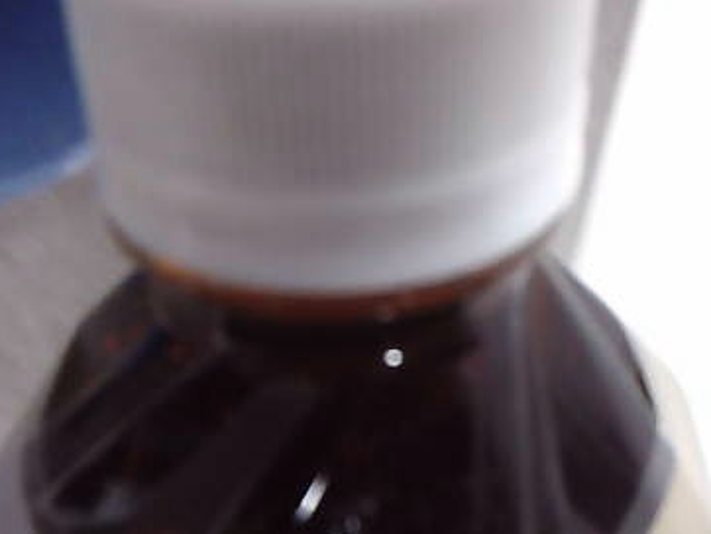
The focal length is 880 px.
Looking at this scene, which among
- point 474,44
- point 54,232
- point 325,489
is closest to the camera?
point 325,489

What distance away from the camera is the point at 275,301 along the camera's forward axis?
6.17 inches

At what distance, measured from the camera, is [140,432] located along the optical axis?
12.2 centimetres

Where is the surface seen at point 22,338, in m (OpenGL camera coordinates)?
(-0.110, -0.024, -0.292)

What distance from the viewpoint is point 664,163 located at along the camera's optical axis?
0.686 m

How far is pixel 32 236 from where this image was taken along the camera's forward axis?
0.277 metres

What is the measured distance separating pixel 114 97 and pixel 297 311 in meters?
0.047

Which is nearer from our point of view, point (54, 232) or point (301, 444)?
point (301, 444)

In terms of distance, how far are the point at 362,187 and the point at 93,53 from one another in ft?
0.201

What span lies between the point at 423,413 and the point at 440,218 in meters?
0.084

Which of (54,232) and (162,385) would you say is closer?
(162,385)

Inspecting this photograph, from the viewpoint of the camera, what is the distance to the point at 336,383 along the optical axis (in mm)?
138

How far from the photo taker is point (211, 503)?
10.4 cm

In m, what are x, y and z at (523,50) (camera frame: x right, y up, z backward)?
(0.049, 0.063, -0.263)

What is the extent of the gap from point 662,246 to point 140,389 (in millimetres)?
664

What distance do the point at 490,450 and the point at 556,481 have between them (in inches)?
1.54

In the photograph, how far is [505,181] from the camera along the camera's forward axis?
0.261 meters

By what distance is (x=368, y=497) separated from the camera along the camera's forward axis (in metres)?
0.111

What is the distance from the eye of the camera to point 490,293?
0.803 ft

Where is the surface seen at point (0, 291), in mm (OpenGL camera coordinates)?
(-111, -8, -276)

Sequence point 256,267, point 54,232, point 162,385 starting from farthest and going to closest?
point 54,232 > point 256,267 > point 162,385

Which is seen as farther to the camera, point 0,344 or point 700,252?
point 700,252

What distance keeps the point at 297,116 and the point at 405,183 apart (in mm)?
50
